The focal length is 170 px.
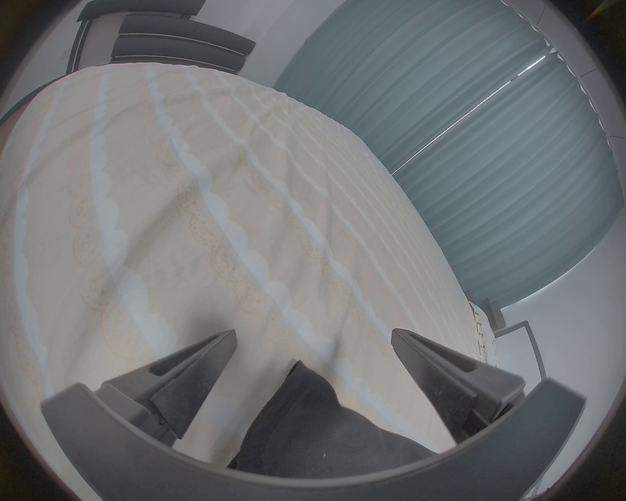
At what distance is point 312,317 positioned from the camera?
12.5 centimetres

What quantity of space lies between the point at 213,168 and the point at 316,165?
18.3 cm

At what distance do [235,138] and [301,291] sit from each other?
0.617 ft

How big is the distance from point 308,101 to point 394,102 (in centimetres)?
82.9

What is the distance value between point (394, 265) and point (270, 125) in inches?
12.67

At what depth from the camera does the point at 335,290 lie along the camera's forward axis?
0.155 metres

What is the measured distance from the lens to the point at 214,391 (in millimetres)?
65

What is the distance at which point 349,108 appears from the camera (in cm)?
120.1

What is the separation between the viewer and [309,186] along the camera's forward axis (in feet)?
0.708

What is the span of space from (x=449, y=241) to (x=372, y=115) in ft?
4.115

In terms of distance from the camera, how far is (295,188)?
192mm

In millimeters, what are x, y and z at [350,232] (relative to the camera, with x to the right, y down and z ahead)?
(52, -26, 228)

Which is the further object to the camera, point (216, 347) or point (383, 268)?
point (383, 268)

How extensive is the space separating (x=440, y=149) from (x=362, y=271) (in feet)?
4.768

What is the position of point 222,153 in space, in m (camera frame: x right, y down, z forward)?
(-0.090, -0.098, 0.143)

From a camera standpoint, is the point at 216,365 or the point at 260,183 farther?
the point at 260,183

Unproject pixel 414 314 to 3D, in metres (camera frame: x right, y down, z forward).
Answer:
(0.171, 0.107, 0.247)

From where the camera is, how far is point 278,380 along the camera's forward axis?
0.088 meters

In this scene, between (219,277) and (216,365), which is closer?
(216,365)

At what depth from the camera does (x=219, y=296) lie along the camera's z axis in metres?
0.092

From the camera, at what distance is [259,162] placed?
0.172m

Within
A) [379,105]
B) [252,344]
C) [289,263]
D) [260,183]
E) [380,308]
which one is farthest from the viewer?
[379,105]

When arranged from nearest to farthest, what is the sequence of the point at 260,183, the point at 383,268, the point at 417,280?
the point at 260,183 → the point at 383,268 → the point at 417,280
